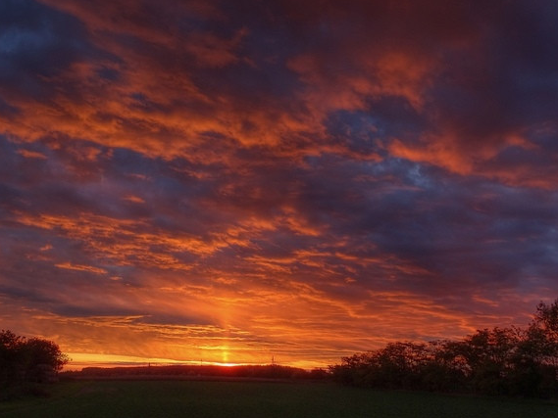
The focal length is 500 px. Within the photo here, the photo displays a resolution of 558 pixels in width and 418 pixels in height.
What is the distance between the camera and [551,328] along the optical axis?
242 ft

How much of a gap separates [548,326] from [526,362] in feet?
26.8

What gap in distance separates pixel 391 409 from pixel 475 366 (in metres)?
31.3

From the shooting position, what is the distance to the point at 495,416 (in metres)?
46.5

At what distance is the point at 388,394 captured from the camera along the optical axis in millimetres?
78057

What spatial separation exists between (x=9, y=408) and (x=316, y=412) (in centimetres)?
2875

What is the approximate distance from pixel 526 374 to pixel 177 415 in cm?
4841

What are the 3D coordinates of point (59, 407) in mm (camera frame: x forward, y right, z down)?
(48841, -21957, 19871)

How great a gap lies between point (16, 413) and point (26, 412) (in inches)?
49.0

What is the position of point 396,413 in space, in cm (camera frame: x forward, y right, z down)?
(4813, 1085, 1914)

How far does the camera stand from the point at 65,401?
5636cm

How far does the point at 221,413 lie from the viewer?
44.6 meters

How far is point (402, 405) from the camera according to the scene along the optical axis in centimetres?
5787

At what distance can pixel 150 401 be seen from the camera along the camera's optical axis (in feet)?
184

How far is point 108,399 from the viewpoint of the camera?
5959 centimetres

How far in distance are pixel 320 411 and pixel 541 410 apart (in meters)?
22.9

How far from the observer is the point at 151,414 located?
42.6 m

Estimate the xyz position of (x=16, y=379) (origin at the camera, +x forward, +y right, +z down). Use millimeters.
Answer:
(69359, -37543, 24366)
